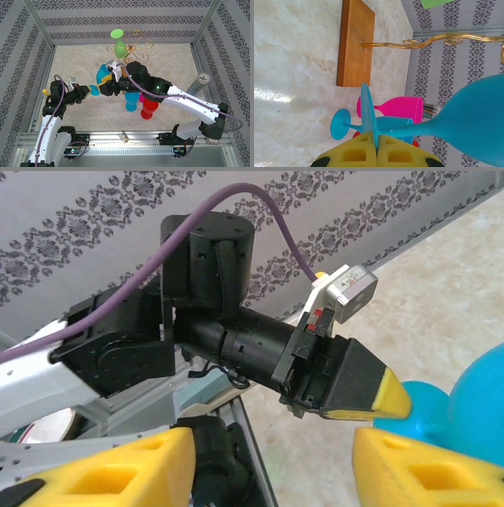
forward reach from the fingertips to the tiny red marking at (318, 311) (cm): 16.5
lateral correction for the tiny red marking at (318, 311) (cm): right: 3.6
